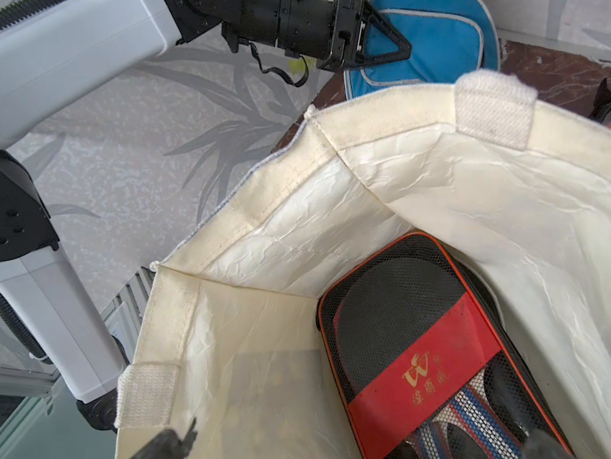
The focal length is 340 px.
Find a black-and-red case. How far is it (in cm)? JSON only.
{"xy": [444, 403], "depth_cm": 31.3}
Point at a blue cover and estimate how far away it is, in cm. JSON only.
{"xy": [434, 8], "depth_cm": 41.1}
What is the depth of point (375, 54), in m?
0.41
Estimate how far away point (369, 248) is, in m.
0.38
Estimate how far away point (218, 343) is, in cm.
26.5
